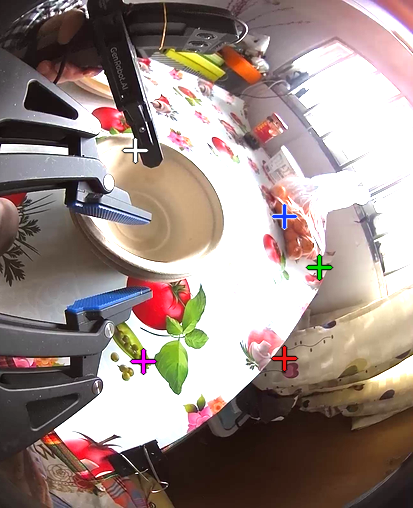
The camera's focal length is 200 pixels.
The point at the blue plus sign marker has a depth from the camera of 414 millimeters.
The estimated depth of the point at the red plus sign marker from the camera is 398 millimeters.
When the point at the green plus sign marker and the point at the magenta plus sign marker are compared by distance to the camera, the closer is the point at the magenta plus sign marker.
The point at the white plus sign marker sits 151 millimeters from the camera.
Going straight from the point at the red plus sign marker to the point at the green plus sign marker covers 258 millimeters.
